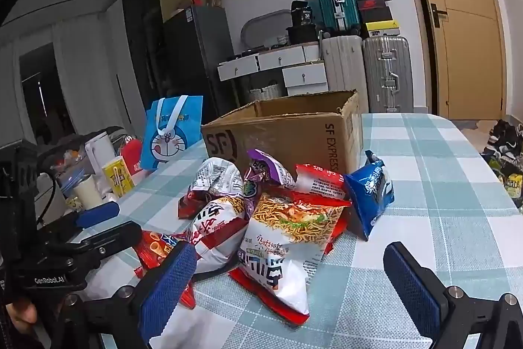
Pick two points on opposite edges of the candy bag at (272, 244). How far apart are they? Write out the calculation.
Physical size ≈ 6.8 cm
Endpoints: (245, 234), (318, 261)
Apparent size = √((318 - 245)² + (261 - 234)²) = 78 px
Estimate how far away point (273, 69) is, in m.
2.29
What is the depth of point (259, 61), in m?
2.05
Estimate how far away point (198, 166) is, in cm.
53.2
